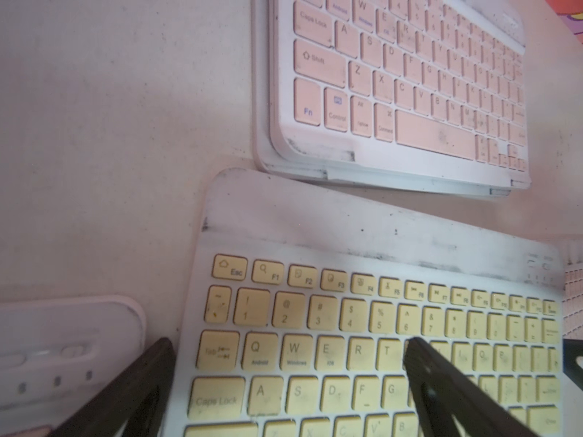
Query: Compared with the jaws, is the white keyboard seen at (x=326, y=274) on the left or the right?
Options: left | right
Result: right
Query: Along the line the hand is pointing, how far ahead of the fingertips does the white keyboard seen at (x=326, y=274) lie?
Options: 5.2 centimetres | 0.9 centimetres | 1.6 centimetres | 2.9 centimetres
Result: 2.9 centimetres
